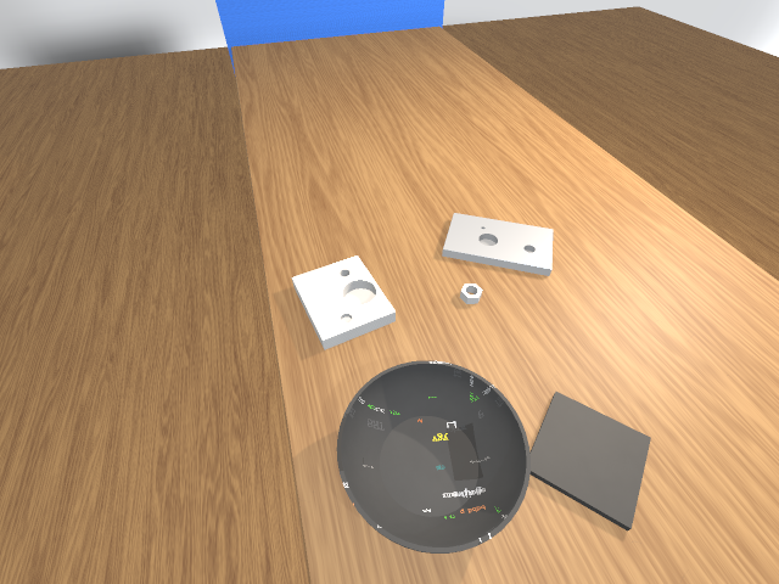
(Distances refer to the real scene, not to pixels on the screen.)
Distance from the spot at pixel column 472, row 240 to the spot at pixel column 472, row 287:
0.097 meters
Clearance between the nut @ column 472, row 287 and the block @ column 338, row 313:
0.098 meters
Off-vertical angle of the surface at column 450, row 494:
90 degrees
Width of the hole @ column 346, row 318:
0.015 meters
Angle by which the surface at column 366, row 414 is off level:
56 degrees
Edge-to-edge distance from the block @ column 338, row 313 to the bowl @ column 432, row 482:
0.095 meters
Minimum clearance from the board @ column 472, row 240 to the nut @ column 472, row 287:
0.057 meters
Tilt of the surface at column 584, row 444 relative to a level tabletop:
0 degrees
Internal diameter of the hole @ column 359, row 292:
0.045 meters
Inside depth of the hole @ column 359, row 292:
0.017 meters
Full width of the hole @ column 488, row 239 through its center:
0.029 meters
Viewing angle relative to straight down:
43 degrees
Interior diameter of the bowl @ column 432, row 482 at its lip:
0.166 meters
